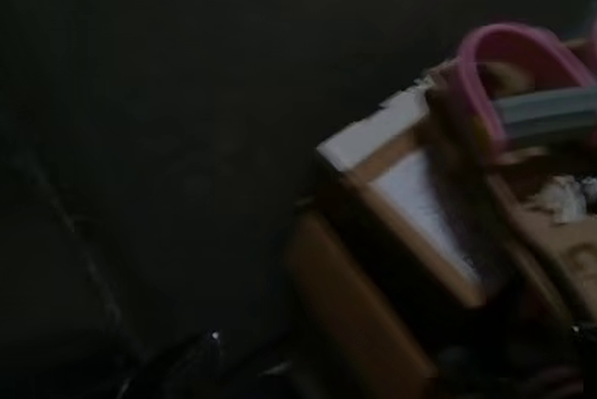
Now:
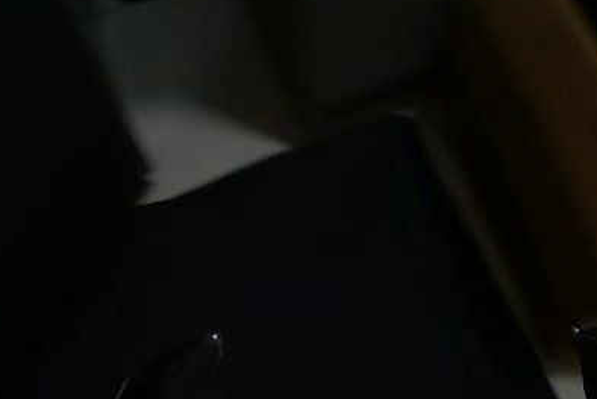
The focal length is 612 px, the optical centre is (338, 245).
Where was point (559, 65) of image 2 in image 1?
[379, 344]
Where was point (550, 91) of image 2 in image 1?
[377, 366]
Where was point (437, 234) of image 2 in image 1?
out of view
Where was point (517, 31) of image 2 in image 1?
[343, 313]
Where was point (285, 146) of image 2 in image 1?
out of view
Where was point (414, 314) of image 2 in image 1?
out of view
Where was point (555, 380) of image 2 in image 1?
out of view
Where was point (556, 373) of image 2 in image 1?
out of view
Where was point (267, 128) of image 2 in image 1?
out of view
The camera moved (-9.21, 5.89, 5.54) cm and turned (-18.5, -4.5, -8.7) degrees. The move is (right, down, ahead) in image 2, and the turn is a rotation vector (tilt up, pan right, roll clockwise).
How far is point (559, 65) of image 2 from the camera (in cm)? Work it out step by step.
In image 1: (379, 344)
Lens distortion: small
With the camera's turn undone = (379, 344) rotated by (18.5, 4.5, 8.7) degrees = (427, 154)
Shift in x = 427 − 559 = -132 px
Pixels from centre = 427 − 338 = 89 px
Depth = (focal length × move right − pixels from centre × move ahead) ÷ shift = (612 × (-9.21) − 89 × 5.54) ÷ (-132) = (-5636.52 − 493.06) ÷ (-132) = -6129.58 ÷ (-132) = 46.4 cm
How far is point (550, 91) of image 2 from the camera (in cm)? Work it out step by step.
In image 1: (377, 366)
Lens distortion: small
With the camera's turn undone = (377, 366) rotated by (18.5, 4.5, 8.7) degrees = (421, 175)
Shift in x = 421 − 550 = -129 px
Pixels from centre = 421 − 338 = 83 px
Depth = (focal length × move right − pixels from centre × move ahead) ÷ shift = (612 × (-9.21) − 83 × 5.54) ÷ (-129) = (-5636.52 − 459.82) ÷ (-129) = -6096.34 ÷ (-129) = 47.3 cm
